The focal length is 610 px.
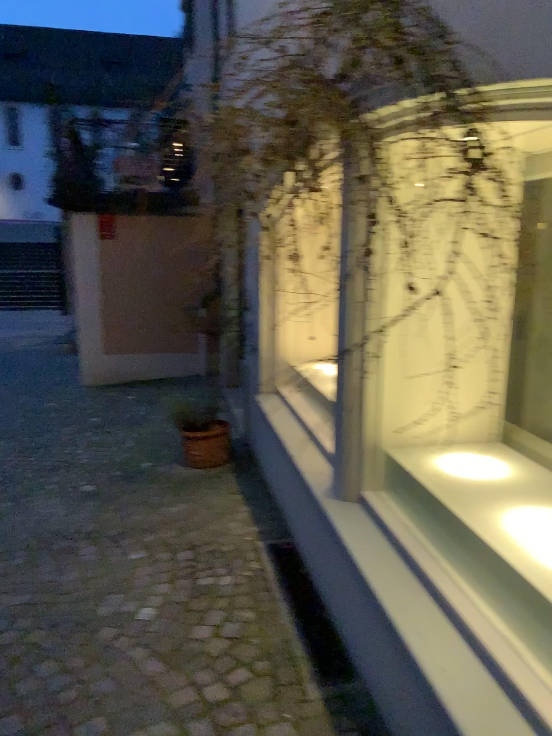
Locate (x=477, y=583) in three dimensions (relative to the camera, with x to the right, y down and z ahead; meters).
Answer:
(0.53, 0.58, 1.59)

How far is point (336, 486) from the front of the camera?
234cm

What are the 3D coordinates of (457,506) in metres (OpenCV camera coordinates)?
(0.53, 0.42, 1.77)

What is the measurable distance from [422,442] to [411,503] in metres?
0.40

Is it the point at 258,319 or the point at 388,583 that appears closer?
the point at 388,583

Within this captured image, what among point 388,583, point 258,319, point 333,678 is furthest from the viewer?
point 258,319

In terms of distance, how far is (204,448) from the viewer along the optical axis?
4.28 m

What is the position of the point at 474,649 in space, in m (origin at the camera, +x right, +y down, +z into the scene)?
(0.46, 0.67, 1.41)

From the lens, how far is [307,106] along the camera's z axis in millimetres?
1595

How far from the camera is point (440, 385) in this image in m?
2.31

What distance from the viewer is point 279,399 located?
11.6ft

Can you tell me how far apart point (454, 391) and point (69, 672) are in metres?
1.72

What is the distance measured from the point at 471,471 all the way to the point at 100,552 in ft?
6.36

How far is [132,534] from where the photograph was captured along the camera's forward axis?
326 cm

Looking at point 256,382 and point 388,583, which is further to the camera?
point 256,382

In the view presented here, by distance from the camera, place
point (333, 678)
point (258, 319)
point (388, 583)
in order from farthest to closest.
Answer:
1. point (258, 319)
2. point (333, 678)
3. point (388, 583)

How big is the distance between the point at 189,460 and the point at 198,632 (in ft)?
6.70

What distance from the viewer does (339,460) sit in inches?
91.1

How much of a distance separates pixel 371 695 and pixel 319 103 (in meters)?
1.73

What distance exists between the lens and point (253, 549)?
9.80 ft

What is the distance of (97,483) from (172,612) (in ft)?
6.22

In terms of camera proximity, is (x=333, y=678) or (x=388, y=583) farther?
(x=333, y=678)

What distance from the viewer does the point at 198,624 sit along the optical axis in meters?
2.36
